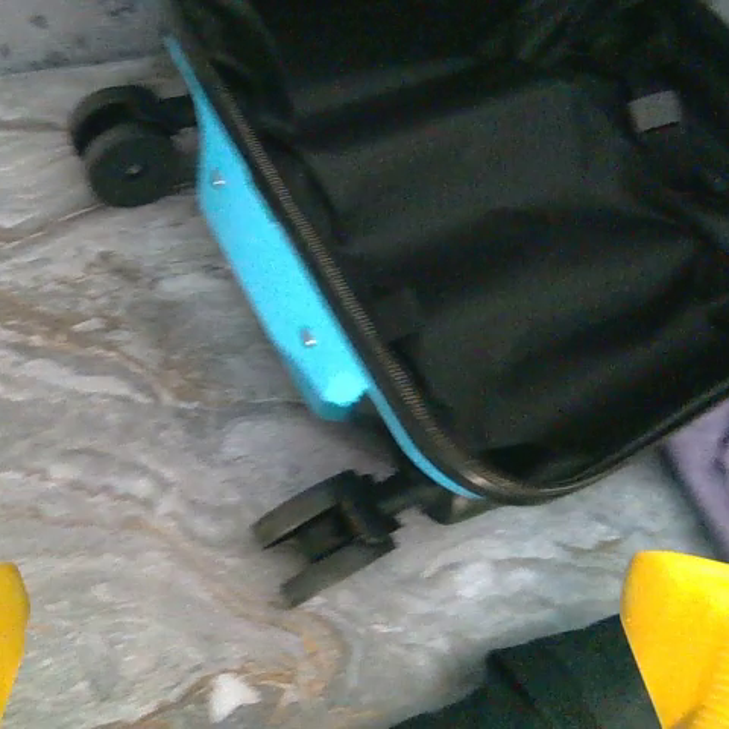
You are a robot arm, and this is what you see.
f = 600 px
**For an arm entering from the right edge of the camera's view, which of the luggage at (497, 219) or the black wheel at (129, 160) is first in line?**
The luggage

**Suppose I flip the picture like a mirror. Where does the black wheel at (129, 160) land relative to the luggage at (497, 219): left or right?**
Right

